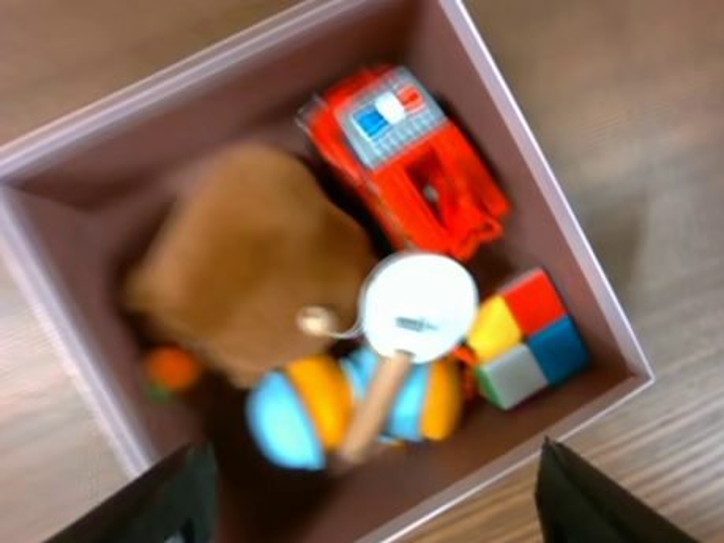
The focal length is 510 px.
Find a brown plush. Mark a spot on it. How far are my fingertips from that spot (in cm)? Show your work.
Where the fingertips would meet: pixel (374, 466), depth ≈ 9.5 cm
Brown plush: pixel (257, 254), depth ≈ 20.1 cm
Forward = object depth − fingertip depth = 20.1 − 9.5 = 10.6 cm
Right of the fingertips ≈ -4.7 cm
Down from the fingertips ≈ -4.6 cm
Total distance = √(forward² + right² + down²) = √(10.6² + (-4.7)² + (-4.6)²) = 12.5 cm
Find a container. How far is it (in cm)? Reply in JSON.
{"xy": [68, 190], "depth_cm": 22.1}
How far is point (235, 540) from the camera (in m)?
0.229
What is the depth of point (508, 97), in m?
0.203
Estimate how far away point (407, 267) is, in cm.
20.8
